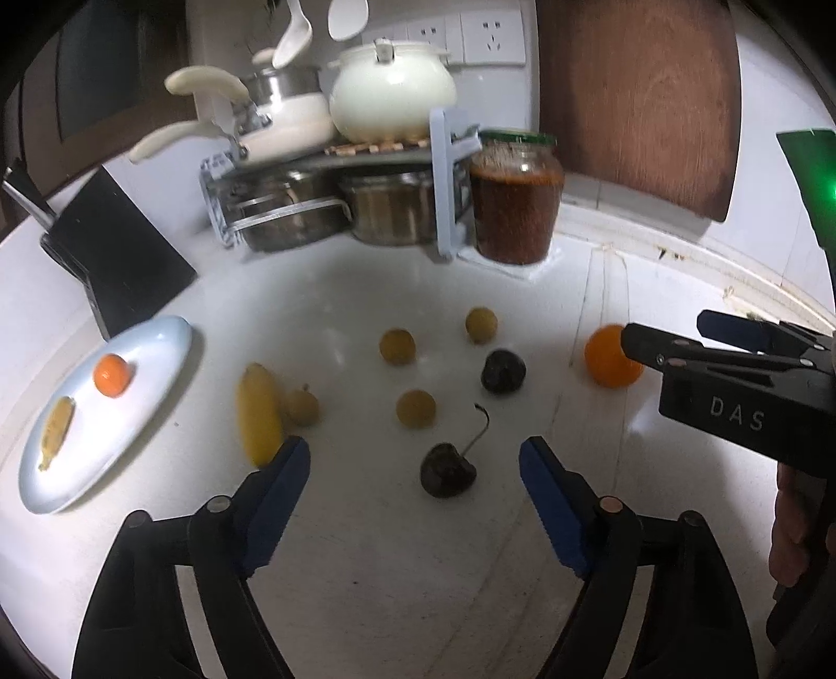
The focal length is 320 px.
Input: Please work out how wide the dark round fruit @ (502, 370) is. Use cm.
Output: 2.9
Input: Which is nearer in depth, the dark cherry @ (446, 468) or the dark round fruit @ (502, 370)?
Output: dark cherry
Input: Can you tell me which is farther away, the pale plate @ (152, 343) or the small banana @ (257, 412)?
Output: pale plate
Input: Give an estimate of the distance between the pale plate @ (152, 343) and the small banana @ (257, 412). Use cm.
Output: 22.5
